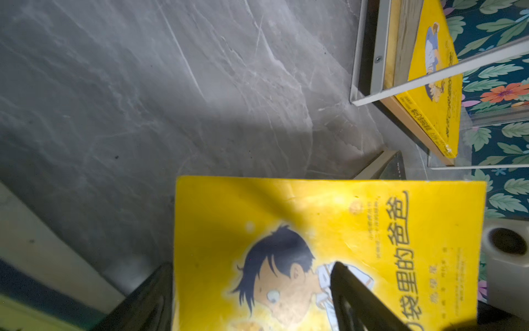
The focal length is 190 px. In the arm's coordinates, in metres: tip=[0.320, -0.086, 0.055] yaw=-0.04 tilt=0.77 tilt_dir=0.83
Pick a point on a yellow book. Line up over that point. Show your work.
Yellow book: pixel (423, 268)
Spot straight below the gripper: (252, 274)
Error right in the image ≈ 0.105 m
Error up in the image ≈ -0.007 m (measured in the arm's xy plane; from this camera angle, the point appears above the landing spot)
Image right, in the arm's axes = (cos(yaw), sin(yaw)) = (cos(-0.04), sin(-0.04)) = (0.999, -0.040)
Image up, in the arm's axes = (-sin(yaw), cos(yaw)) = (0.040, 0.999)
Move = error right * image right + error up * image up = 0.105 * (0.999, -0.040) + (-0.007) * (0.040, 0.999) = (0.105, -0.011) m
Target = tip + move = (0.320, -0.086) + (0.105, -0.011) = (0.425, -0.097) m
Length of the move = sqrt(0.105^2 + (-0.011)^2) = 0.106 m
Lined up to begin with (within 0.02 m)? 0.106 >= 0.02, so no
